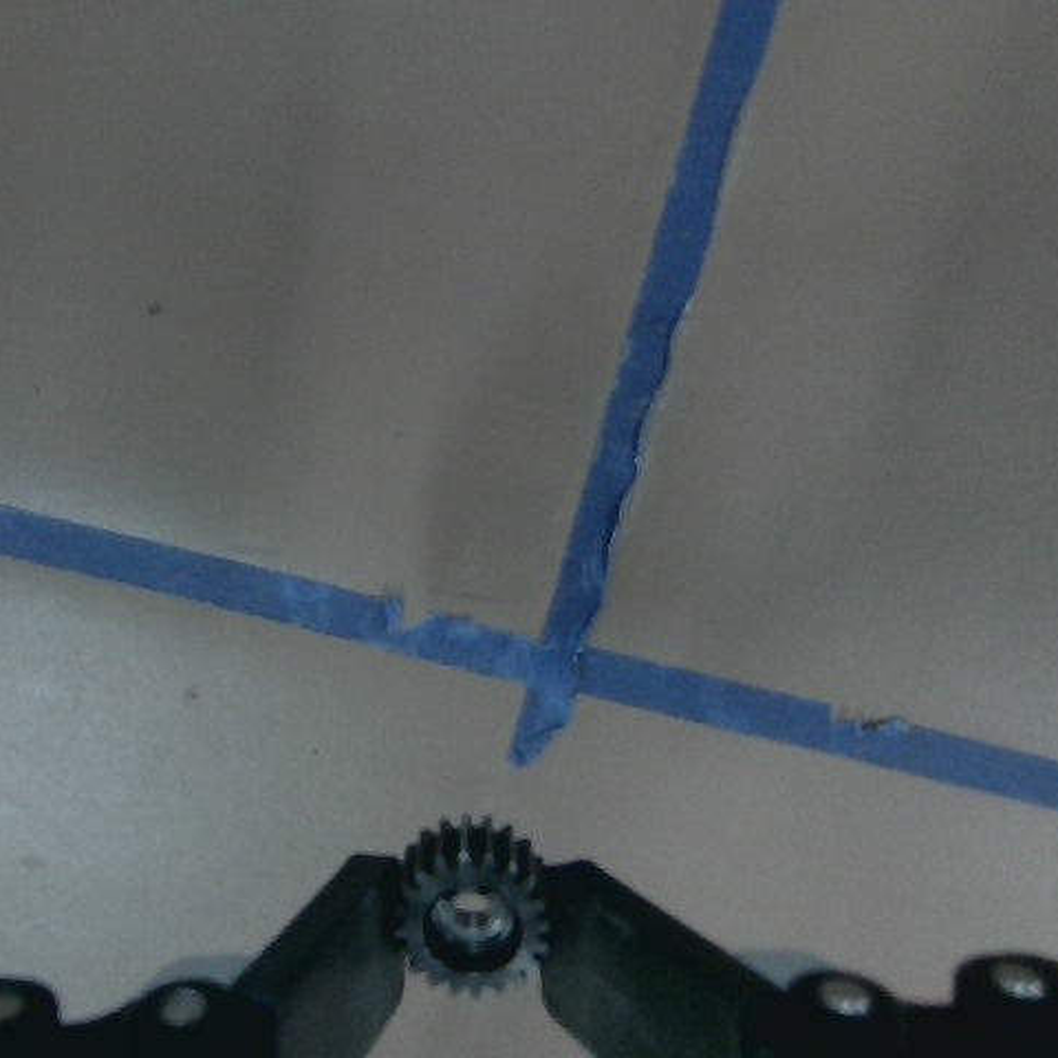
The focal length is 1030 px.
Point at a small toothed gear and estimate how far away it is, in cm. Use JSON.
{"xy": [470, 931], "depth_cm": 14.4}
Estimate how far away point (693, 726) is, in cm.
20.6
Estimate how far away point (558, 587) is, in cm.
20.2
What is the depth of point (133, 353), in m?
0.198
